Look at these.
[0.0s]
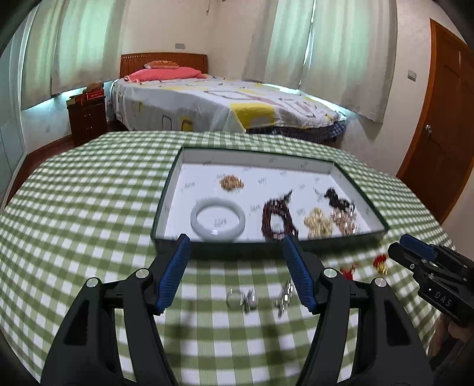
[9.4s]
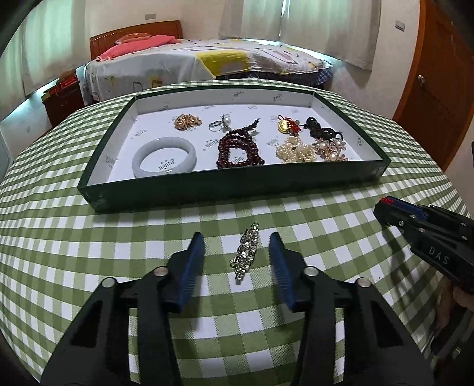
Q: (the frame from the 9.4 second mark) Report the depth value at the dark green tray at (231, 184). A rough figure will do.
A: Depth: 140 mm.
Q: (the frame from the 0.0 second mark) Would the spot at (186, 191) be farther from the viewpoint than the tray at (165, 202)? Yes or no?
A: yes
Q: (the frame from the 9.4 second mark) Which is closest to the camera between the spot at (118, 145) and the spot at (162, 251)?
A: Looks like the spot at (162, 251).
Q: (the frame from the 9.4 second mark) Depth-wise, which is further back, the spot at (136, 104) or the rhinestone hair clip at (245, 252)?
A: I think the spot at (136, 104).
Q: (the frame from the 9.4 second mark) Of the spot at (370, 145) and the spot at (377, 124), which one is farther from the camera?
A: The spot at (377, 124) is further away.
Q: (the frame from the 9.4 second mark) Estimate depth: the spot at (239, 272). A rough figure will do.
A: Roughly 114 mm.
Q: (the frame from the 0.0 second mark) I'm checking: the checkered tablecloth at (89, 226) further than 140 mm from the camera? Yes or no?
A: yes
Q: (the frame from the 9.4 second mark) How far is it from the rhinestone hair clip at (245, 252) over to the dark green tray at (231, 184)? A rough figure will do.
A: They're about 52 mm apart.
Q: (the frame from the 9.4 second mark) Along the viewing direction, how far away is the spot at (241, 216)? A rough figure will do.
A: Roughly 145 mm from the viewpoint.
